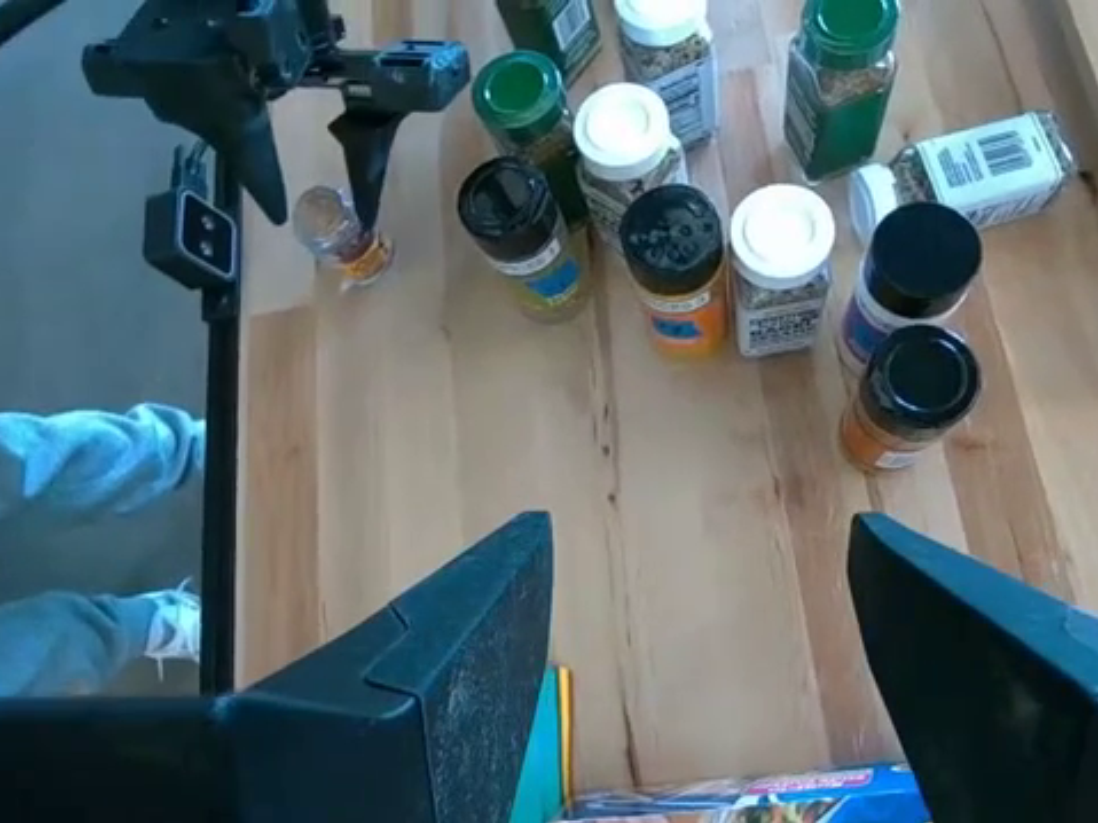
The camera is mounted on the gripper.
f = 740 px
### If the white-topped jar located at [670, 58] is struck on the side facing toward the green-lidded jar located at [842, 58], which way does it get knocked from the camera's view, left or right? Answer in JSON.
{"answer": "left"}

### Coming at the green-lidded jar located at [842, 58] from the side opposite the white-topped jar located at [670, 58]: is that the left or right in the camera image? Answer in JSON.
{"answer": "right"}

